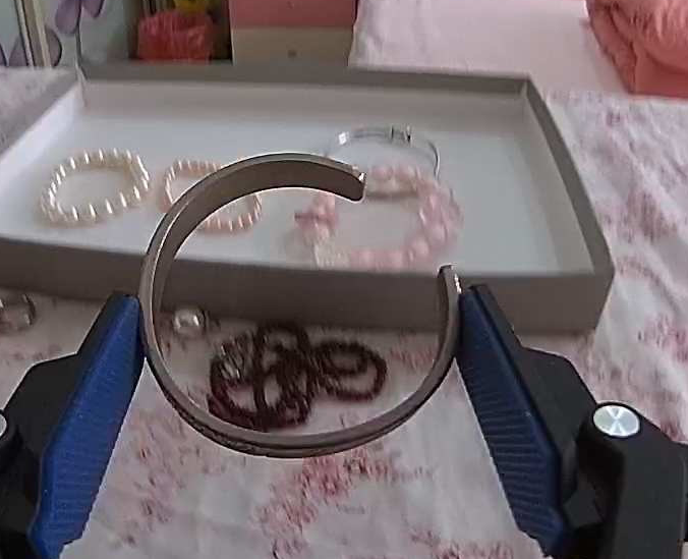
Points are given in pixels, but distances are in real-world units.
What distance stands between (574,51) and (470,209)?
46.60 inches

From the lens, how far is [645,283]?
0.927 feet

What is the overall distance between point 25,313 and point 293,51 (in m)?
1.892

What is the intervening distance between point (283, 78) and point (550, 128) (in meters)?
0.181

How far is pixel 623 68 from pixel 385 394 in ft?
4.012

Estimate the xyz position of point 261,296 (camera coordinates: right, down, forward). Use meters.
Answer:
(-0.033, 0.007, 0.255)

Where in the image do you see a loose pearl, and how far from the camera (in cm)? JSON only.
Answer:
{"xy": [189, 319], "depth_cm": 25.5}

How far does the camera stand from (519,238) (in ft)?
1.015

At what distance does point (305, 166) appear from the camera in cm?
14.0

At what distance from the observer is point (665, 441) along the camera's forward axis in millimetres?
76

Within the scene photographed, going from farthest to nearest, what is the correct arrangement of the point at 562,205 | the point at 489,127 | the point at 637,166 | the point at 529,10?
the point at 529,10 → the point at 489,127 → the point at 637,166 → the point at 562,205

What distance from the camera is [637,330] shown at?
0.259 meters

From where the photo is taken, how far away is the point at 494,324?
0.108 m

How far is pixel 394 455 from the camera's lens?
218 mm

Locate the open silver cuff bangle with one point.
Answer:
[272, 305]

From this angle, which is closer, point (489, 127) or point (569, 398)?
point (569, 398)

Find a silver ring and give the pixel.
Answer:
(15, 314)

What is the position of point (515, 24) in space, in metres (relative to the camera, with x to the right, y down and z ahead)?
(0.438, -0.615, 1.434)

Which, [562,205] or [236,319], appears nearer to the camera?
[236,319]

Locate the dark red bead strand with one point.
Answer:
(296, 377)

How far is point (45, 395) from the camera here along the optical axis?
0.086m
